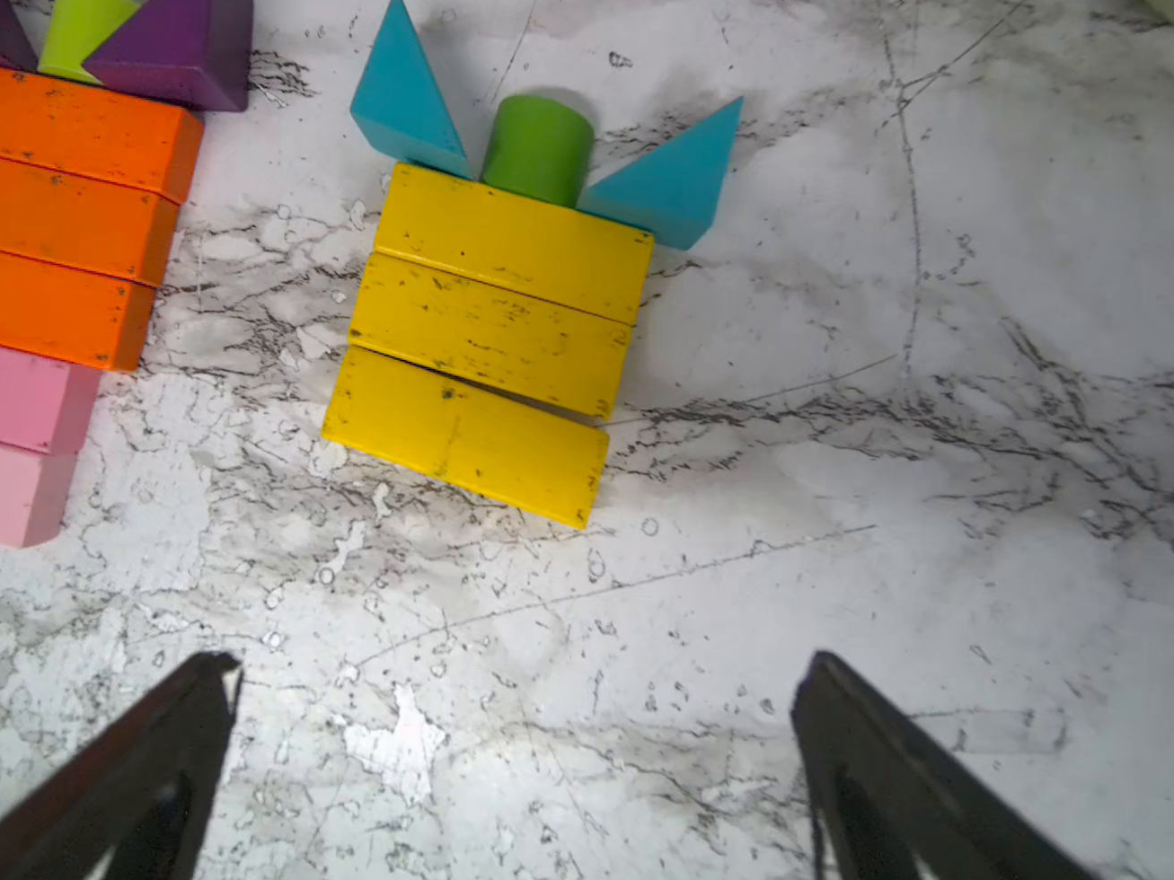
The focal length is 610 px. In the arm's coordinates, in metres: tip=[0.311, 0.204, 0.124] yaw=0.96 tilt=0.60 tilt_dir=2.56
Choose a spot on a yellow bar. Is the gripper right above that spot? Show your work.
Yellow bar: at (505, 449)
Where the gripper would land: (528, 560)
Offset right in the picture ≈ -0.008 m
Offset up in the picture ≈ 0.036 m
Picture right, in the arm's axes = (cos(yaw), sin(yaw)) = (cos(0.96), sin(0.96)) = (0.574, 0.819)
Picture up, in the arm's axes = (-sin(yaw), cos(yaw)) = (-0.819, 0.574)
Move = offset right · picture right + offset up · picture up = -0.008 · (0.574, 0.819) + 0.036 · (-0.819, 0.574) = (-0.034, 0.014) m
Target = tip + move = (0.311, 0.204) + (-0.034, 0.014) = (0.277, 0.218) m
Distance to move = √((-0.034)² + 0.014²) = 0.037 m
Lined up (within 0.02 m)? 0.037 ≥ 0.02, so no
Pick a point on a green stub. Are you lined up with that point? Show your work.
Green stub: at (541, 135)
Where the gripper would land: (528, 560)
Offset right in the picture ≈ 0.003 m
Offset up in the picture ≈ 0.133 m
Picture right, in the arm's axes = (cos(yaw), sin(yaw)) = (cos(0.96), sin(0.96)) = (0.574, 0.819)
Picture up, in the arm's axes = (-sin(yaw), cos(yaw)) = (-0.819, 0.574)
Move = offset right · picture right + offset up · picture up = 0.003 · (0.574, 0.819) + 0.133 · (-0.819, 0.574) = (-0.107, 0.079) m
Target = tip + move = (0.311, 0.204) + (-0.107, 0.079) = (0.204, 0.283) m
Distance to move = √((-0.107)² + 0.079²) = 0.133 m
Lined up (within 0.02 m)? 0.133 ≥ 0.02, so no
